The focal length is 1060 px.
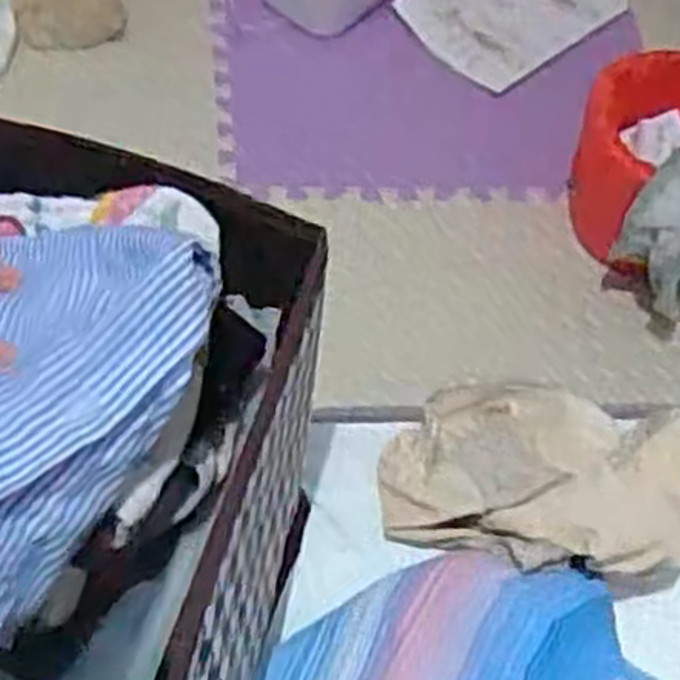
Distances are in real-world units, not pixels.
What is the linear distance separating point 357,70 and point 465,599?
1.053 m

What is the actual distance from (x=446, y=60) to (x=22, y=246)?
1105 millimetres

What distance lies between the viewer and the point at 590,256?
1.345 meters

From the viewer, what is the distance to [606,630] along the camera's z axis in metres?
0.547

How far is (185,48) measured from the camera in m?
1.493

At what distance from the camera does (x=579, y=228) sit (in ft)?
4.413

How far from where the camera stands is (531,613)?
0.543m

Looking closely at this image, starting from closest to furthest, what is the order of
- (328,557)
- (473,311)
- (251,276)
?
1. (251,276)
2. (328,557)
3. (473,311)

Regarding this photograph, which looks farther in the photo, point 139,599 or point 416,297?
point 416,297

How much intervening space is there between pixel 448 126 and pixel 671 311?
379 millimetres

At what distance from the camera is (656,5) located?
1.782 metres

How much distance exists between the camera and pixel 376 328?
1.412 meters

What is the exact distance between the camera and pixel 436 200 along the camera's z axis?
4.544 feet

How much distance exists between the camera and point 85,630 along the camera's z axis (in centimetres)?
44.5

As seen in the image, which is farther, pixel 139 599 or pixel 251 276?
pixel 251 276

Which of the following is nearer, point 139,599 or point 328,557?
point 139,599

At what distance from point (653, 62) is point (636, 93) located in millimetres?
36

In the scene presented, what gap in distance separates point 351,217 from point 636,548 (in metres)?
0.896

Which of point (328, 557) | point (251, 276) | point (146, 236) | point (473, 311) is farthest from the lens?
point (473, 311)

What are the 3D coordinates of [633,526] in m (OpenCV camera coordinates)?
(0.149, 0.097, 0.555)

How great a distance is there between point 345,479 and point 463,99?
3.086ft

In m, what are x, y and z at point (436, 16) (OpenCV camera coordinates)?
(0.123, -0.426, 1.555)

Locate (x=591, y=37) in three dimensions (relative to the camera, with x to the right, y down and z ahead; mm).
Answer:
(323, -385, 1532)
